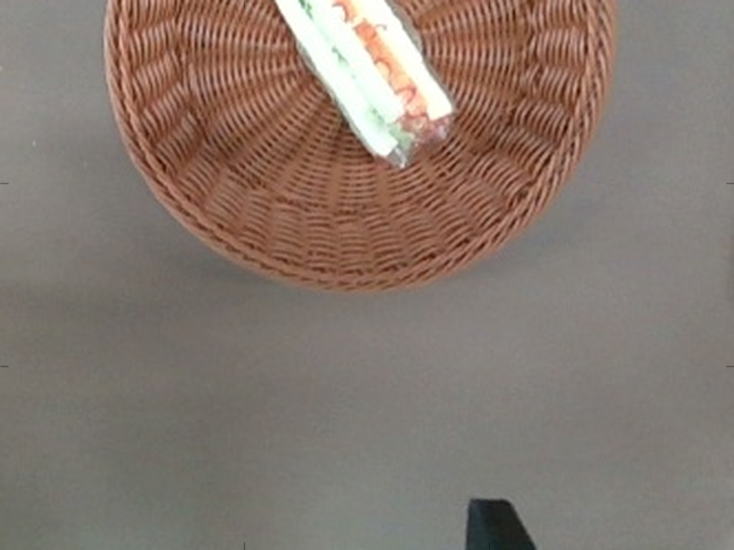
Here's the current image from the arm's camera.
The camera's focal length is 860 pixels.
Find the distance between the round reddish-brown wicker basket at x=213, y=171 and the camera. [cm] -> Roughly 54.3 cm from the viewpoint.
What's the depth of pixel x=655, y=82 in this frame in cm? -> I'd say 56.1 cm.
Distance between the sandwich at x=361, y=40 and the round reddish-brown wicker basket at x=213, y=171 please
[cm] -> Best guess: 14.5 cm.
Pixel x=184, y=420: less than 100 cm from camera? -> yes
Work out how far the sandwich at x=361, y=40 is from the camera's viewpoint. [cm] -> I'd estimate 45.1 cm.
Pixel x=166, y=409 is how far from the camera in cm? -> About 63.3 cm.
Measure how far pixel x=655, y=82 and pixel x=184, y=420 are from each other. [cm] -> Just about 40.3 cm.
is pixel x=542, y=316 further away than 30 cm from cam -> yes
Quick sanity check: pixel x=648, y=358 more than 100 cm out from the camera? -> no
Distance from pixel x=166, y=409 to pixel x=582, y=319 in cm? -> Approximately 30.8 cm.
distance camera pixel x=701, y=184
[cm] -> It's about 58.9 cm away.
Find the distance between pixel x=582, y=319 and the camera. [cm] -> Roughly 62.2 cm from the viewpoint.
